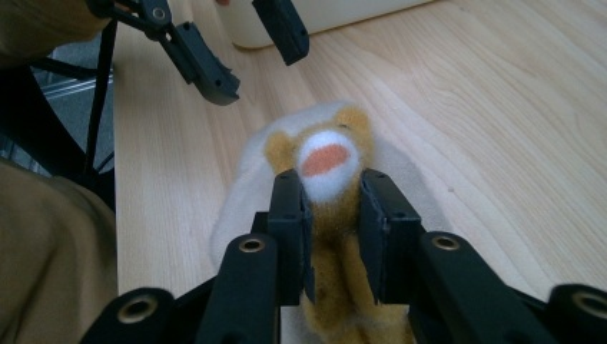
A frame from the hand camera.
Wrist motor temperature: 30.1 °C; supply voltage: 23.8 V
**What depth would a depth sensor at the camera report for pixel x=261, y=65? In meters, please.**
Around 0.294 meters

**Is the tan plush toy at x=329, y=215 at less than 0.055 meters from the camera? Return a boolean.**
False

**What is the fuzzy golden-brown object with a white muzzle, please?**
A plush animal toy.

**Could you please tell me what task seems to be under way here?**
The gripper seems to be grasping a soft toy on the table.

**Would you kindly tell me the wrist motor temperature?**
The wrist motor temperature is 30.1 °C.

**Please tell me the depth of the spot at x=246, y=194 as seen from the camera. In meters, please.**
Around 0.174 meters

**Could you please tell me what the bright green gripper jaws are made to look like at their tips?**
The jaws are black, not green.

